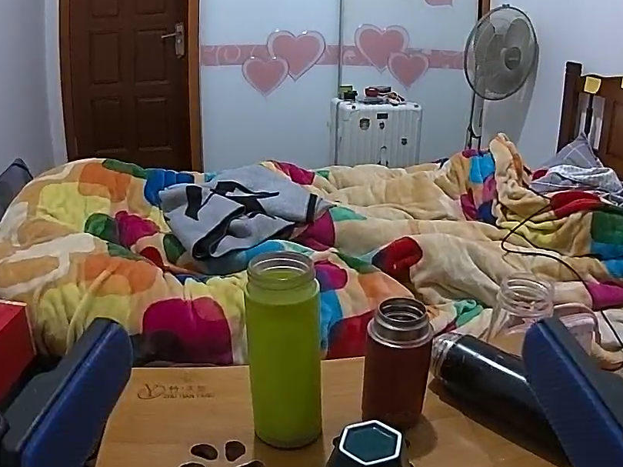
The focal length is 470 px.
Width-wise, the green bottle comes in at six centimetres.
